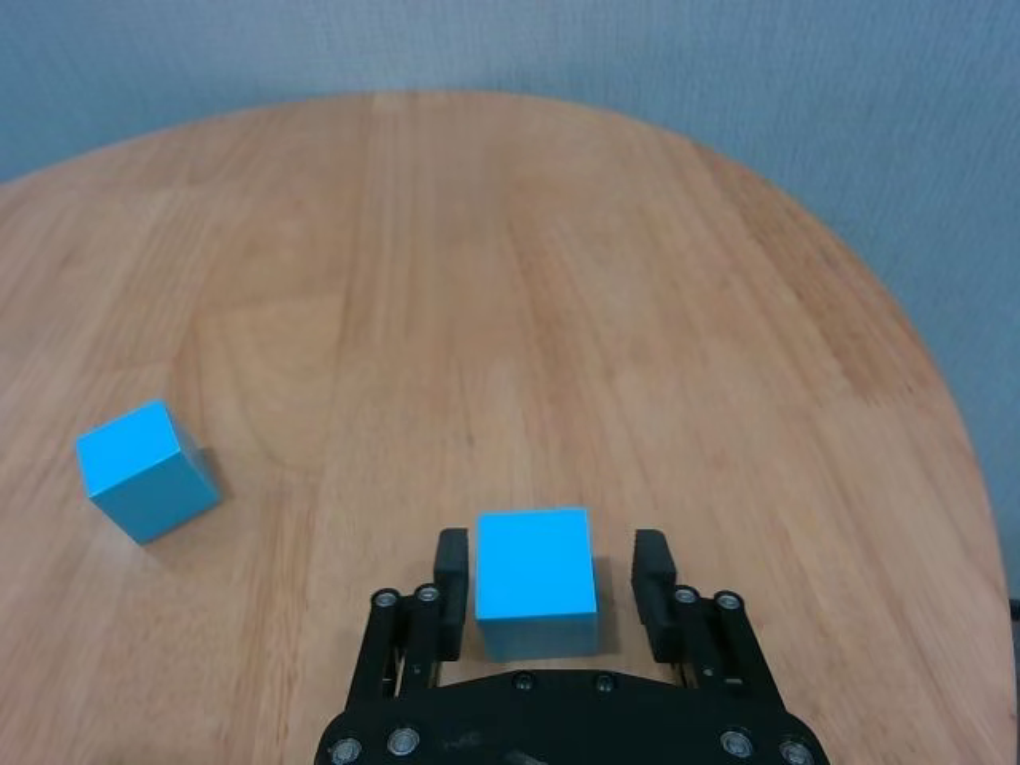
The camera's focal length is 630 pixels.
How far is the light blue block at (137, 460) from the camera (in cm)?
21.9
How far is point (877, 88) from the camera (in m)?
0.412
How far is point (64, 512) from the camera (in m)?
0.230
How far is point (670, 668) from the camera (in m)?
0.171
